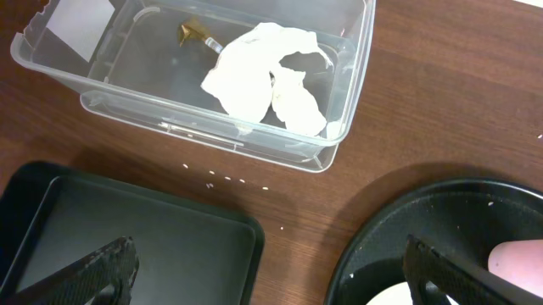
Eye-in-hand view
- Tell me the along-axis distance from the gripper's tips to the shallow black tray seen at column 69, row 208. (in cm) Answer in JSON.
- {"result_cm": 18.5}
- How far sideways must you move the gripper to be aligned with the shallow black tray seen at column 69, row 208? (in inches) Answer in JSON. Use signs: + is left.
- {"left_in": 9.3}
